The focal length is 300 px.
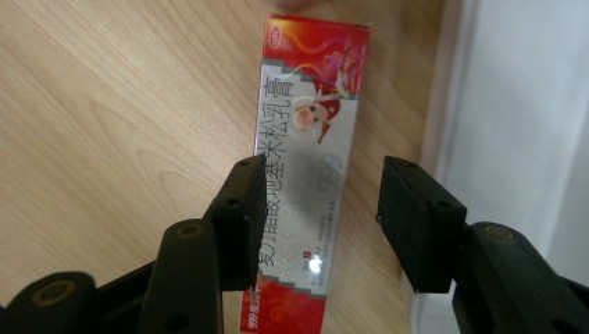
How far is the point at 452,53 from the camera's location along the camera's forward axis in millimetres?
137

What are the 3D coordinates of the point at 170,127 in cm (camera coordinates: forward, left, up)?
(14.7, 6.0, 2.0)

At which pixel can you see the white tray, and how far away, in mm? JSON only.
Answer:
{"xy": [513, 110], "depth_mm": 143}

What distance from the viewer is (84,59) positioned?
0.140 metres

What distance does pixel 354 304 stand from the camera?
0.551 ft

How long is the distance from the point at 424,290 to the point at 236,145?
4.05 inches

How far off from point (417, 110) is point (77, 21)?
0.533 ft

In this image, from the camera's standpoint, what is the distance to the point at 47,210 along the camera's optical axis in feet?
0.513

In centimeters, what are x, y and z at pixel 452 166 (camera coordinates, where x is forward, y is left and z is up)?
(15.0, -7.9, 0.1)

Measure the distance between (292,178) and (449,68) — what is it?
89mm

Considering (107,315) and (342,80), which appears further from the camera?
(342,80)

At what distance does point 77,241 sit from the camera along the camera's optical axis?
0.526 ft

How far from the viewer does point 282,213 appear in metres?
0.129

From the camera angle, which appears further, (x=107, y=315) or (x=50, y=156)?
(x=50, y=156)

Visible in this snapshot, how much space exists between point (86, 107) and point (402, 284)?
0.607 feet

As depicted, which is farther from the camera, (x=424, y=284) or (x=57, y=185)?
(x=57, y=185)

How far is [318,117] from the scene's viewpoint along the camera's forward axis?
11.9 cm

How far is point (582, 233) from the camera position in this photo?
0.156 meters
